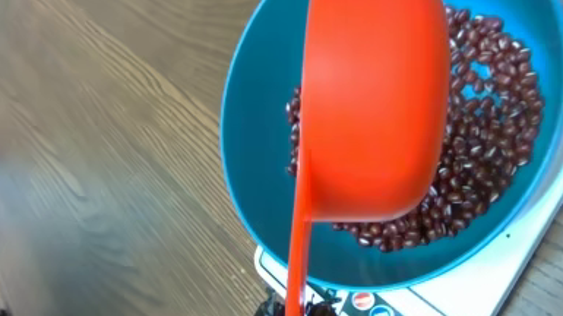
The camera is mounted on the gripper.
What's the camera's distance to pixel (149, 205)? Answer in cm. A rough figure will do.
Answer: 46 centimeters
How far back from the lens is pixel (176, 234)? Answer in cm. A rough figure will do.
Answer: 42 centimeters
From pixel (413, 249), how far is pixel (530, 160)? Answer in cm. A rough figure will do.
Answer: 7 centimeters
